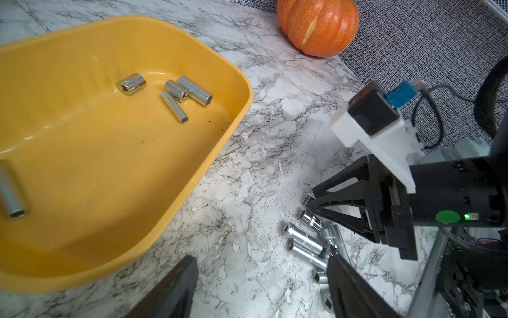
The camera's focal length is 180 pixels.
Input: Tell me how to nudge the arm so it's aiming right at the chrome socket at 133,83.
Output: 14.4 centimetres left, 7.1 centimetres up
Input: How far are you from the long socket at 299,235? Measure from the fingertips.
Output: 11.5 centimetres
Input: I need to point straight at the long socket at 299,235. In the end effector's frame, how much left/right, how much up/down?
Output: 4.4 centimetres right, 7.0 centimetres down
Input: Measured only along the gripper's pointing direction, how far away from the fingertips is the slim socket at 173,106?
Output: 15.5 centimetres
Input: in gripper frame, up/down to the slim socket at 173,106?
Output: 4.7 centimetres up
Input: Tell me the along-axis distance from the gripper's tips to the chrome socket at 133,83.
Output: 15.6 centimetres
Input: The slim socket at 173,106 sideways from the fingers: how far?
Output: 10.2 centimetres left
